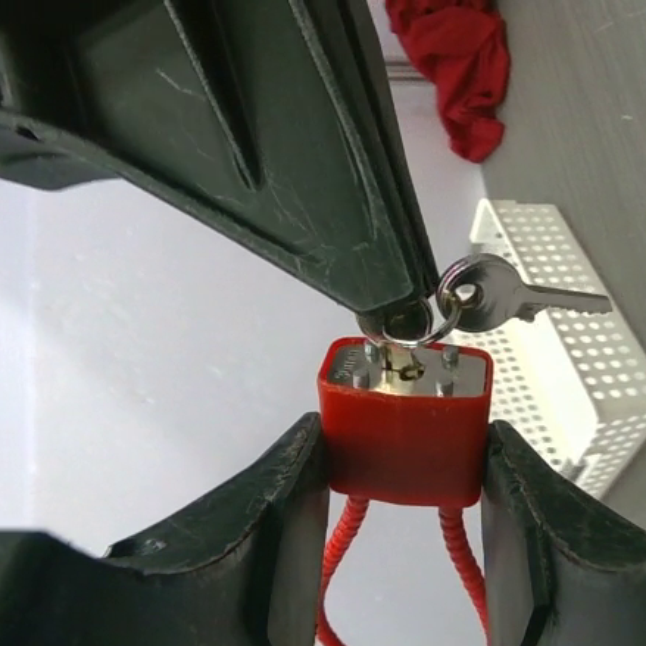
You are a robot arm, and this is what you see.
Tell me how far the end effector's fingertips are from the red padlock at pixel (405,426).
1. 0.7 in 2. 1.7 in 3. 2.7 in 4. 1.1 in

4.

